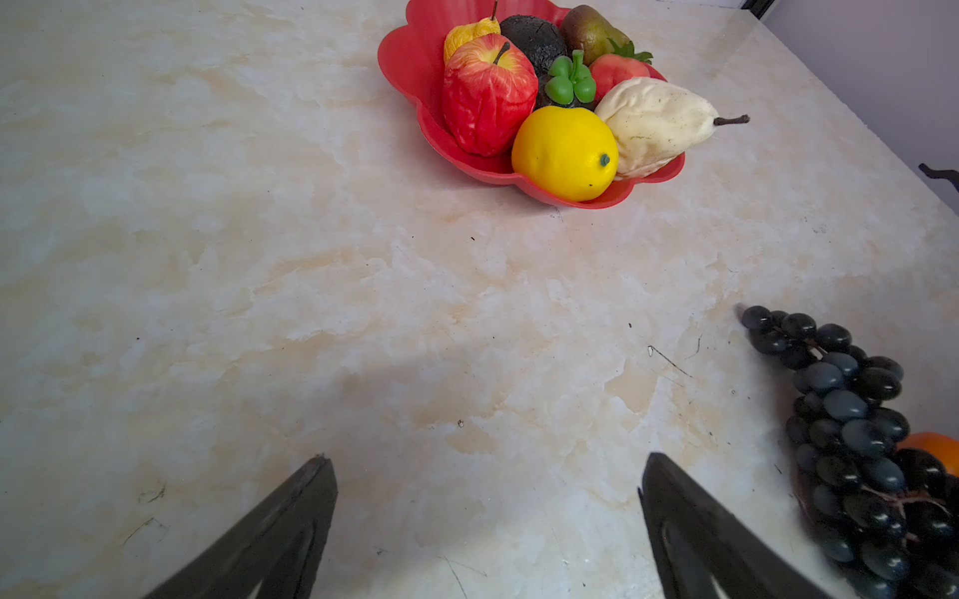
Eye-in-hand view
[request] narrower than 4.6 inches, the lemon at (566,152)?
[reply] Yes.
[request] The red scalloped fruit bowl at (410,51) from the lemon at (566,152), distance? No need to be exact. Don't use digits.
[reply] Six inches.
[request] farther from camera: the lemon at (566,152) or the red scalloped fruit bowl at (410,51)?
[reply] The red scalloped fruit bowl.
